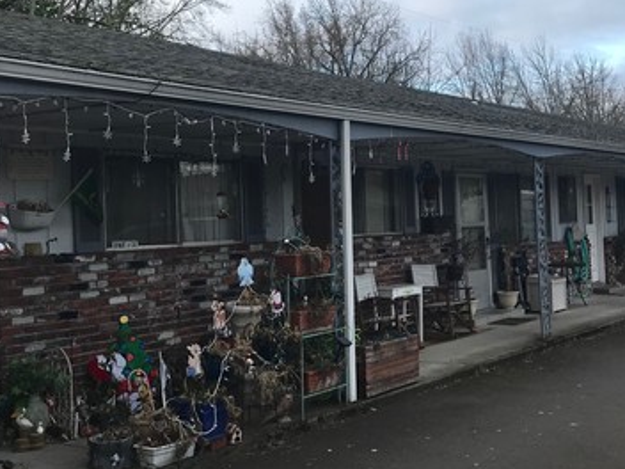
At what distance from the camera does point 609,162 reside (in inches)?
574

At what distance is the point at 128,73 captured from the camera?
228 inches

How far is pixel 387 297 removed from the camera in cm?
1059

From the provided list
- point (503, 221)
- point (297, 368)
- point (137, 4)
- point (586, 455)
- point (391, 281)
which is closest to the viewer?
point (586, 455)

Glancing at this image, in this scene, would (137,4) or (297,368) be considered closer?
(297,368)

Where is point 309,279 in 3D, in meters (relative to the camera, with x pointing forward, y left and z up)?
(8.07, 0.02, -0.43)

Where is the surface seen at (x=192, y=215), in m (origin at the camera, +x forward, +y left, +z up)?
(8.72, 1.22, 0.19)

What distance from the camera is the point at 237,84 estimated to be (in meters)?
6.93

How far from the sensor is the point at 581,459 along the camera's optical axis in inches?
241

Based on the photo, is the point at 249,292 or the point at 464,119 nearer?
the point at 249,292

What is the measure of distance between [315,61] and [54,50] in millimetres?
28966

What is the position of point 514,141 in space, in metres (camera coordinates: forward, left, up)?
(10.14, -2.46, 1.14)

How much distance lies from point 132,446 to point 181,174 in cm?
329

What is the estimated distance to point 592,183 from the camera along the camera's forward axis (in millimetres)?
17022

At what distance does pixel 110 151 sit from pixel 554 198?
992 centimetres

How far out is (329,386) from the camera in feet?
25.5

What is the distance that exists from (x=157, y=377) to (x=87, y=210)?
5.28 feet

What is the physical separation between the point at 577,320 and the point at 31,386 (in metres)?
8.52

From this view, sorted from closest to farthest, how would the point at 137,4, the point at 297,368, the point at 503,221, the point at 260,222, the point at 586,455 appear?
1. the point at 586,455
2. the point at 297,368
3. the point at 260,222
4. the point at 503,221
5. the point at 137,4

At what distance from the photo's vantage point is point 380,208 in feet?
38.4

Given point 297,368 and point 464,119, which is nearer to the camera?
point 297,368

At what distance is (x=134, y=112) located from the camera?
254 inches

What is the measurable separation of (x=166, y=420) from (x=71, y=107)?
2.39 metres
